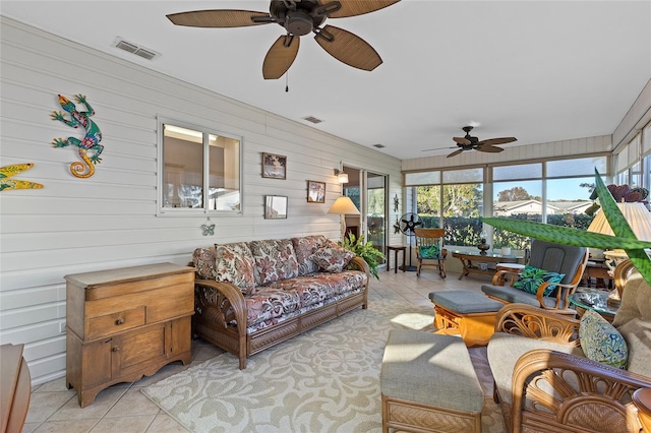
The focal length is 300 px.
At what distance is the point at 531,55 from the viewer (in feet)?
8.64

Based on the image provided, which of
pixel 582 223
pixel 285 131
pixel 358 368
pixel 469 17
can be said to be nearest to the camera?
pixel 469 17

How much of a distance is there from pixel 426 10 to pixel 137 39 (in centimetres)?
229

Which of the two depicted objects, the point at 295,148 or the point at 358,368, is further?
the point at 295,148

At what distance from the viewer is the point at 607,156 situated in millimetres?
5156

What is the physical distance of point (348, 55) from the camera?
1945 mm

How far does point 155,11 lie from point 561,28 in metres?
3.00

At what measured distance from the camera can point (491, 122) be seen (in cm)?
451

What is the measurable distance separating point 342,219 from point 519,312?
3.47m

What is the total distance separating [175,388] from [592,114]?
5812mm

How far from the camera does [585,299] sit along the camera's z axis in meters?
2.38

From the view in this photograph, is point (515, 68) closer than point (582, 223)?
Yes

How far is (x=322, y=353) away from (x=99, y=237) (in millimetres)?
2268

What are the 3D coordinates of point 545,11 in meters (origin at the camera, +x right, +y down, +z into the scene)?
(1.52, -1.42, 2.07)

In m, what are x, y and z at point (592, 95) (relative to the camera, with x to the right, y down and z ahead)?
(3.10, -1.41, 3.47)

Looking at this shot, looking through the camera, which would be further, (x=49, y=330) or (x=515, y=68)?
(x=515, y=68)

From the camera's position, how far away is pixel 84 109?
2.56 meters

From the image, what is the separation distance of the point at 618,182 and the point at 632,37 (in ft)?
11.7

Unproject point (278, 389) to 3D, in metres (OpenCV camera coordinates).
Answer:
(-0.36, 1.31, 2.25)

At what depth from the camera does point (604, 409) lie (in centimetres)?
130

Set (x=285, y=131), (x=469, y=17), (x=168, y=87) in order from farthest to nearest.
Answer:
(x=285, y=131) → (x=168, y=87) → (x=469, y=17)

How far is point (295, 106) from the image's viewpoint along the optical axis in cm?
395

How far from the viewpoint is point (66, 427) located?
1.85 m
